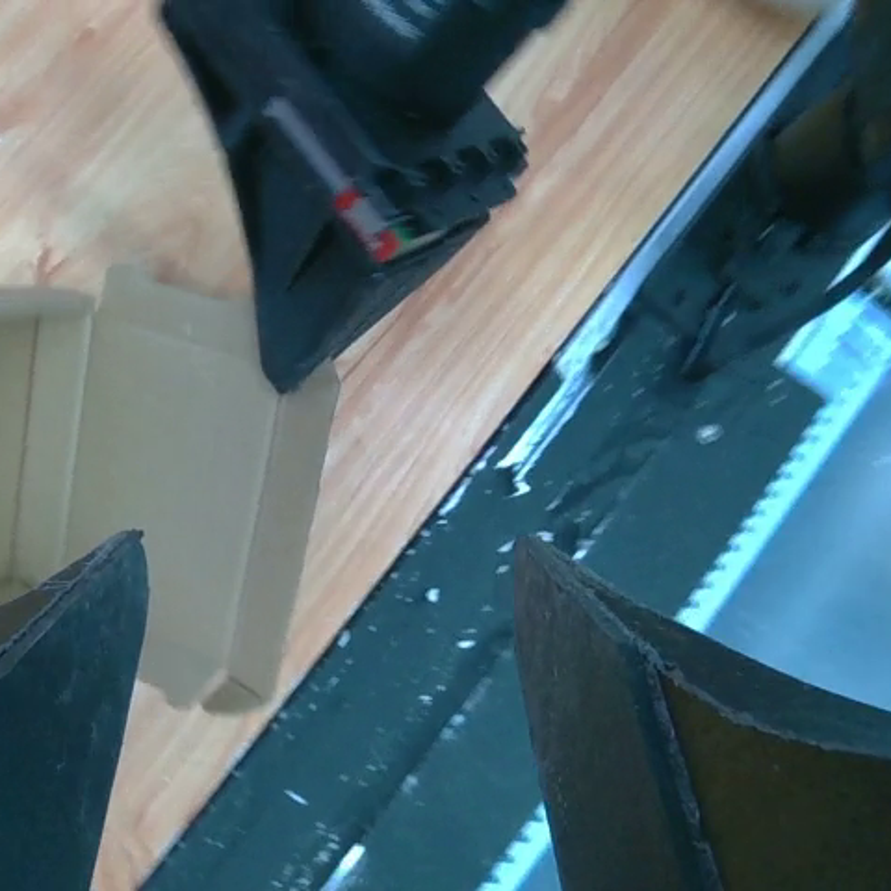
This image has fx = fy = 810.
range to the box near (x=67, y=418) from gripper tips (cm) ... 20
